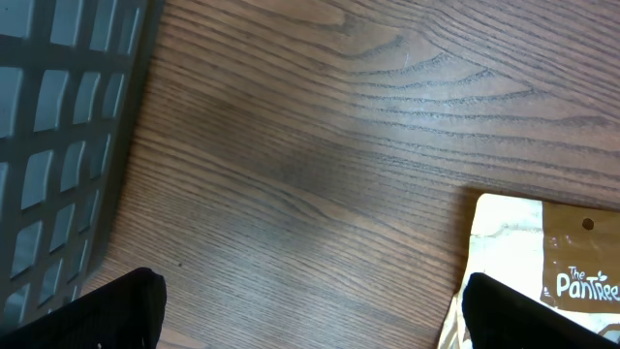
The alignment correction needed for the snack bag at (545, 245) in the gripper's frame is 149 mm to the right and 54 mm down.
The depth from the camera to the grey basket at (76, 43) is 131 mm.
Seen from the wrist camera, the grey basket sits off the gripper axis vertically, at 65 mm up.
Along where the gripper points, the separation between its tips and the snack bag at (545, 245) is 87 mm.
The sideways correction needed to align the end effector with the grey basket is 98 mm to the left.
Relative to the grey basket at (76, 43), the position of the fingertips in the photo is lower.
